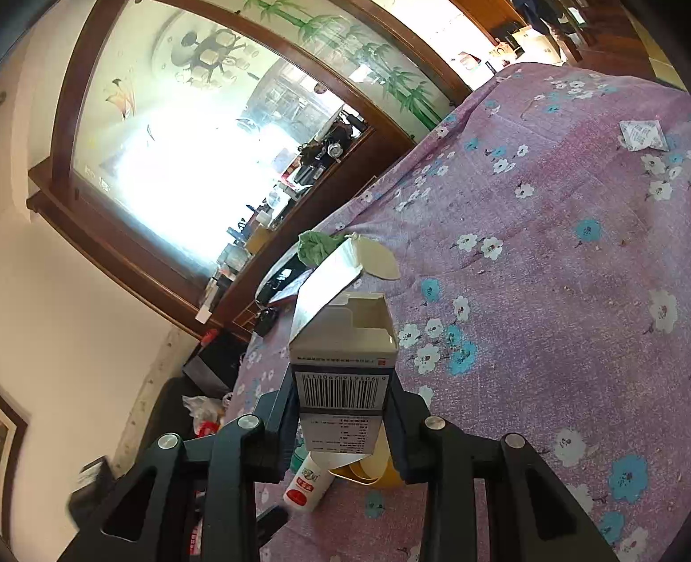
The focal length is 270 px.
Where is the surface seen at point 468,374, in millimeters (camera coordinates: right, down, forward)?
(85, 63, 166)

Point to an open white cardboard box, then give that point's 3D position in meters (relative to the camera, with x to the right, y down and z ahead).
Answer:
(343, 375), at (-0.001, 0.031, 0.086)

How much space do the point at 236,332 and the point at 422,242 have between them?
1.29 metres

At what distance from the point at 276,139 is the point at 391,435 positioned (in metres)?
0.99

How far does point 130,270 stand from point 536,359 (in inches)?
72.79

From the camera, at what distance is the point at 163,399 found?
45.18 inches

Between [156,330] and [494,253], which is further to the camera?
[156,330]

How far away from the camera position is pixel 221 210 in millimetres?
1076

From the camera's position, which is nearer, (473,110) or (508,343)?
(508,343)

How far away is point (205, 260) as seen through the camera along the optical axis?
1307 mm

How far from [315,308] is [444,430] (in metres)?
0.06

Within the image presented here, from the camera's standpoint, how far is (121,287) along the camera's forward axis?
4.122 feet

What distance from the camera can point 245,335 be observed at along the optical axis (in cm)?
137.0

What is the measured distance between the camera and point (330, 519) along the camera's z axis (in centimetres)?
15.8

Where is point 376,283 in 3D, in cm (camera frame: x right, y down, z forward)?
(3.8, 0.3, 33.1)

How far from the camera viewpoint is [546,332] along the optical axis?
0.13m

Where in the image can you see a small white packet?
[642, 134]

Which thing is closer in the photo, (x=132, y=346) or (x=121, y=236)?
(x=121, y=236)

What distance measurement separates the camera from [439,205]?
32.8 cm
